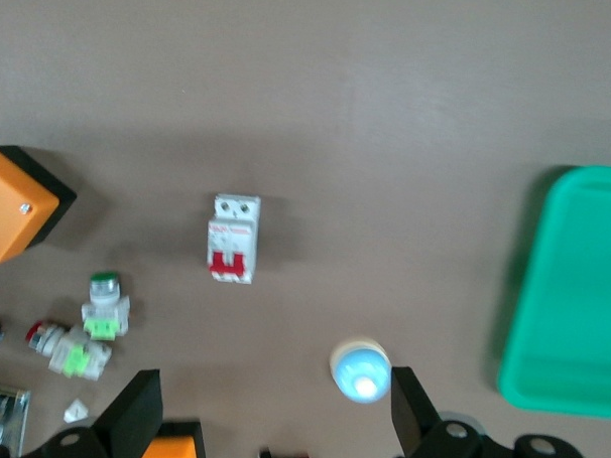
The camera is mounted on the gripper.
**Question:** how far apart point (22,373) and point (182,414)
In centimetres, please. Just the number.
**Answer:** 19.0

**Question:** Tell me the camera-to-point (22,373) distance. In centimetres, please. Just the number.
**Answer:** 44.3

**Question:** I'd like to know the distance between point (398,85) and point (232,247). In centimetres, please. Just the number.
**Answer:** 21.5

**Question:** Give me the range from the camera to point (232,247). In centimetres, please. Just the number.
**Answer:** 33.9

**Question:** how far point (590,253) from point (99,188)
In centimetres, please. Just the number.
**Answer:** 51.0

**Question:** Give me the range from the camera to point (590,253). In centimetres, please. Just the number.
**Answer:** 40.7

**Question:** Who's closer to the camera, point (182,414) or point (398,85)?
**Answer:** point (398,85)

